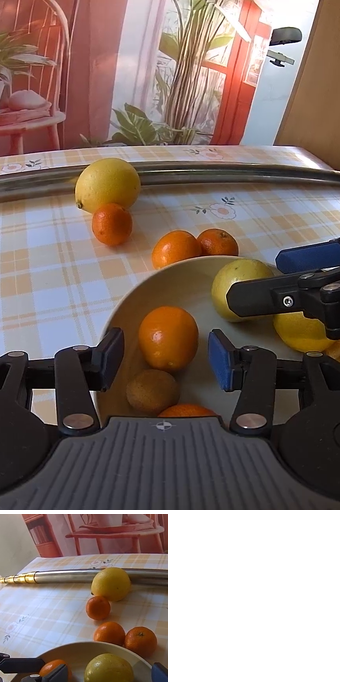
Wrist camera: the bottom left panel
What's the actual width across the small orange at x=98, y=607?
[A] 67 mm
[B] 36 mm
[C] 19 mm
[B] 36 mm
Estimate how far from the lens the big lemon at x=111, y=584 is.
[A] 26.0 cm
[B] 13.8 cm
[A] 26.0 cm
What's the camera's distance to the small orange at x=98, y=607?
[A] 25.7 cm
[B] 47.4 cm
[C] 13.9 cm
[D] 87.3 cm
[A] 25.7 cm
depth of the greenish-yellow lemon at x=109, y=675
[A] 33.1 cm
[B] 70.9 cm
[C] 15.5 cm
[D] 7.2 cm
[C] 15.5 cm
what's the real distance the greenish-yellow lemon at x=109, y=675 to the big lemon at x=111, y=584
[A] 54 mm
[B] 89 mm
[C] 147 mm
[C] 147 mm
